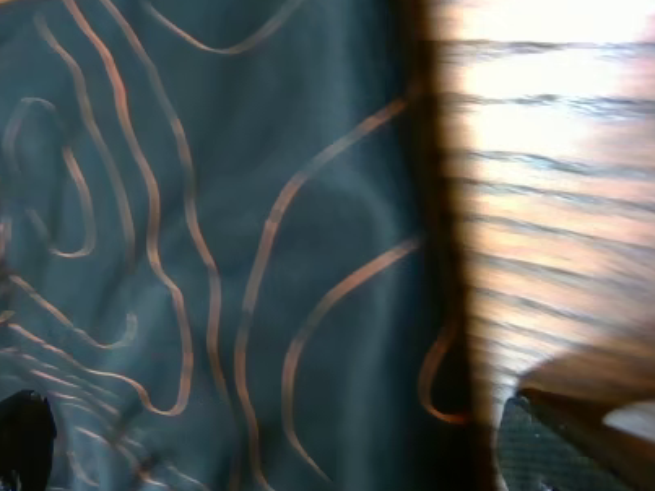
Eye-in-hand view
What distance separates the point at x=646, y=65 from the camera?
0.076 metres, roughly.
In terms of distance from the camera, by what margin does the point at x=64, y=91 exceed the point at x=255, y=72?
It's 0.036 metres deeper.
What is the Euclidean distance between the point at x=234, y=34 and the point at x=64, y=91?
approx 0.065 metres
How much distance separates the camera from the point at x=234, y=34?
It's roughly 0.105 metres from the lens.
